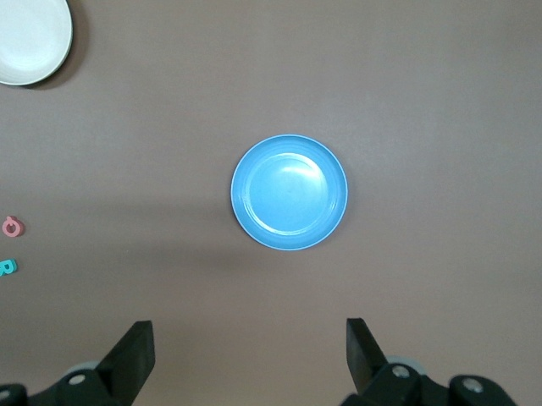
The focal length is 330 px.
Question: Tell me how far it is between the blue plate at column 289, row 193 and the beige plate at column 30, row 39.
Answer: 52.2 cm

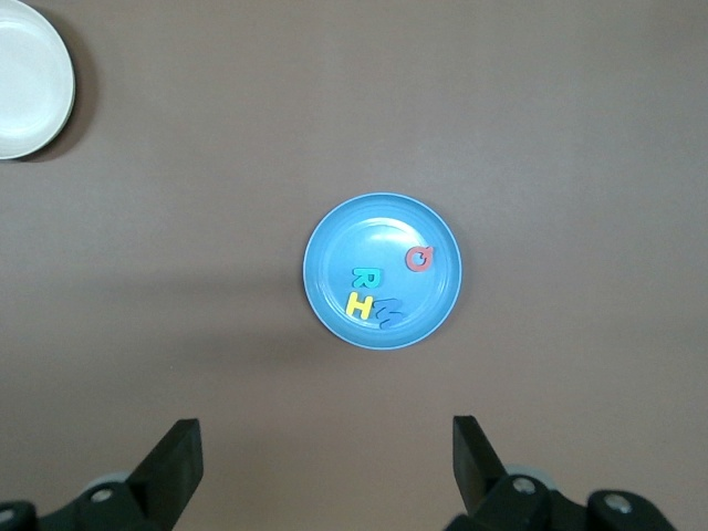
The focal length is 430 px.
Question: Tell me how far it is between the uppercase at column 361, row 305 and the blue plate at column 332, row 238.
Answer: 9.4 cm

